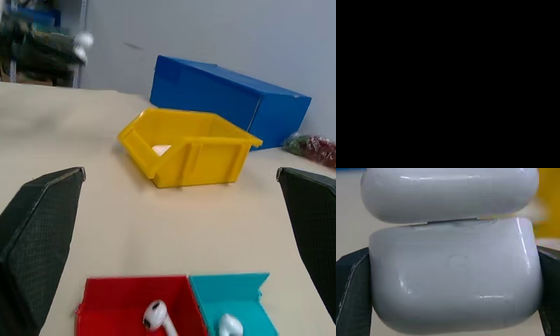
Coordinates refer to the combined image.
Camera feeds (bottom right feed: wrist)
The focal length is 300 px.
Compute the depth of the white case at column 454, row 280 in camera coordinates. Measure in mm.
84
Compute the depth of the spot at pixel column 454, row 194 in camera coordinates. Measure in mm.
81
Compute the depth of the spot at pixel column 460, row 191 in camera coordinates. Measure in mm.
81
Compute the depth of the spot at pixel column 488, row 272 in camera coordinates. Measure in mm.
85
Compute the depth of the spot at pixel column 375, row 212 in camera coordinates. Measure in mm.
82
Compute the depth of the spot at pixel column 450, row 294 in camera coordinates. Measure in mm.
83
